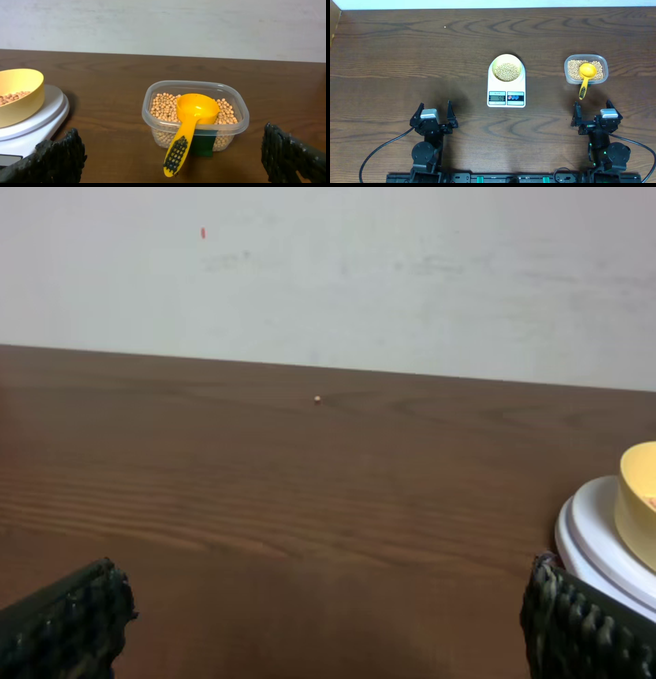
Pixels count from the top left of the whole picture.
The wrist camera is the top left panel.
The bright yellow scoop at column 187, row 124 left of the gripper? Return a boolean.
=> False
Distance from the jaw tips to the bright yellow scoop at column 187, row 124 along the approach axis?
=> 0.120 metres.
